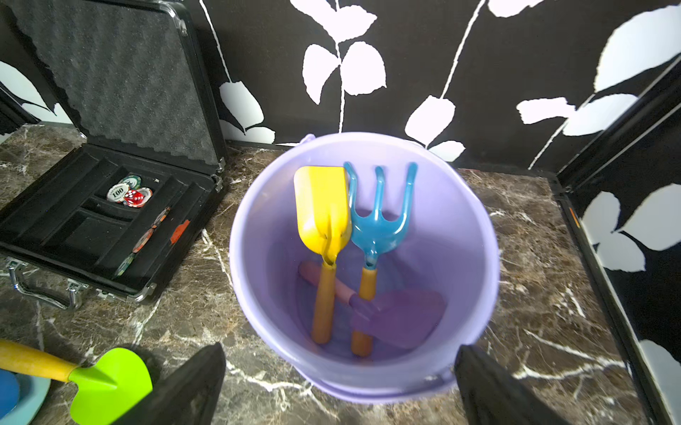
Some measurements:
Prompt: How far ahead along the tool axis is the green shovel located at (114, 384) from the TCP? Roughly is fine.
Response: Around 11 cm.

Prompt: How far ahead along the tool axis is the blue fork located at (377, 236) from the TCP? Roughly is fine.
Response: Around 17 cm.

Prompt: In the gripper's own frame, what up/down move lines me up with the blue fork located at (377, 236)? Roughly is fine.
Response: Down: 5 cm.

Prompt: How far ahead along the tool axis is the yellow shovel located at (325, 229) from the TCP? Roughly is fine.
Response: Around 16 cm.

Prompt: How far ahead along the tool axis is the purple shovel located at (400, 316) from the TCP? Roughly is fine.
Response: Around 9 cm.

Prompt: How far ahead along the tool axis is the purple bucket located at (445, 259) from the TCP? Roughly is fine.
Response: Around 14 cm.

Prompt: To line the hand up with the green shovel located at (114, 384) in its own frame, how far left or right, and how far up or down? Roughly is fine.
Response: Left: 27 cm, down: 21 cm.

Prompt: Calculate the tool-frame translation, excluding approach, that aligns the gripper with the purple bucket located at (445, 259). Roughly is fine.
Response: Right: 11 cm, down: 6 cm.

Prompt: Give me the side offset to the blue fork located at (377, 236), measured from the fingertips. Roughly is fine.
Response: Right: 4 cm.

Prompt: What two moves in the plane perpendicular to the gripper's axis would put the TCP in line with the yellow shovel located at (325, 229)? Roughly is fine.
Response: Left: 1 cm, down: 3 cm.

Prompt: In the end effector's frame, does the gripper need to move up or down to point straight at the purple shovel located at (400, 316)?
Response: Down.

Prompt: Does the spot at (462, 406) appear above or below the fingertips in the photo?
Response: Below.

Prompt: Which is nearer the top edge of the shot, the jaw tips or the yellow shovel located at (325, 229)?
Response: The yellow shovel located at (325, 229).

